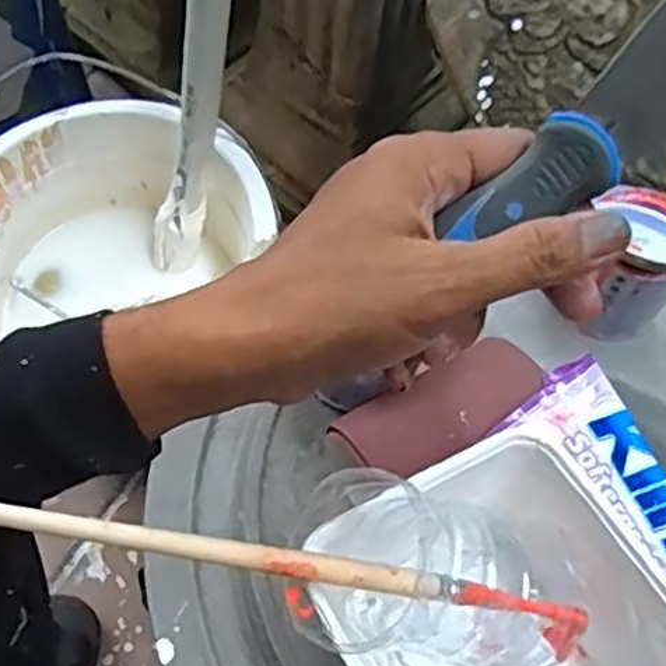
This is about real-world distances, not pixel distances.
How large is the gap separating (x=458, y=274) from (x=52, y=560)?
0.646m

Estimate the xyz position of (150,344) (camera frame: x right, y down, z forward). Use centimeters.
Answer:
(-6.2, 0.4, 27.3)

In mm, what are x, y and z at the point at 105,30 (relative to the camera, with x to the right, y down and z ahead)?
(-305, -403, 1083)

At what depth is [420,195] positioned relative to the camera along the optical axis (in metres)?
0.286

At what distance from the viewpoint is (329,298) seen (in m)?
0.268

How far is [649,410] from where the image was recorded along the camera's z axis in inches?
17.59

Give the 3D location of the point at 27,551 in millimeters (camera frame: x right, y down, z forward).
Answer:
(-144, 104, 369)

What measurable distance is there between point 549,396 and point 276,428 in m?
0.135

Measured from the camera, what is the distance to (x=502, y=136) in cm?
30.5

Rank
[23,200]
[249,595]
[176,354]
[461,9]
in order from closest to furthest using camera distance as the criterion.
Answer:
[176,354], [249,595], [461,9], [23,200]

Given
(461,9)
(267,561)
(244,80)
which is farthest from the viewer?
(244,80)

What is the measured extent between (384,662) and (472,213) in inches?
7.96

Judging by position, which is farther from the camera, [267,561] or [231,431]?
[231,431]

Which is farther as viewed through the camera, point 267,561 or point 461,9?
point 461,9

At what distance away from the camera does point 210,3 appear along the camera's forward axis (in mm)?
602

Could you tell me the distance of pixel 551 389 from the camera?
1.288 ft

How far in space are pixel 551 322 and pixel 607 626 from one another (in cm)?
17.5

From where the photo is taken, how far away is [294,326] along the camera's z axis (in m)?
0.267

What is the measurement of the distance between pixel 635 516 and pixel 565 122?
187mm

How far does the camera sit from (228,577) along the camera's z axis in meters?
0.402

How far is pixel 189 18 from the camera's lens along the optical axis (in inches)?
23.86

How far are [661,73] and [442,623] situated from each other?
0.781 feet
